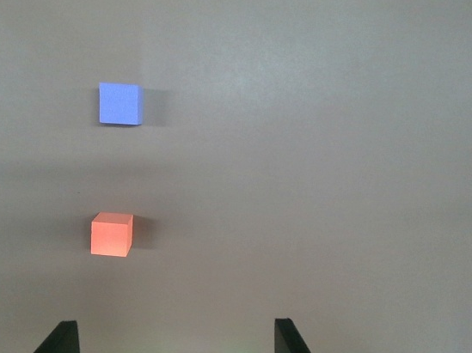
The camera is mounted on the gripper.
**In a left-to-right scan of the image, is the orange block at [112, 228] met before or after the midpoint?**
Before.

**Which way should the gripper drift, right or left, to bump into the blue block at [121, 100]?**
Left.

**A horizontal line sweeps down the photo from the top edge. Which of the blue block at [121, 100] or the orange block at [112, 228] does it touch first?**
The blue block.

